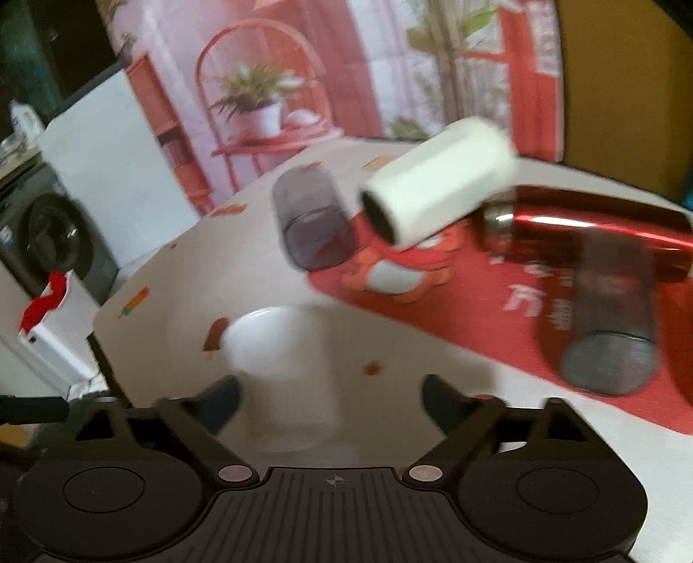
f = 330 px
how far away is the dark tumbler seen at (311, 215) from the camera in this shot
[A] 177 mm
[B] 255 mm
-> B
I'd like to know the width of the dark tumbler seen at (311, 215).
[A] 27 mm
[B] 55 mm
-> B
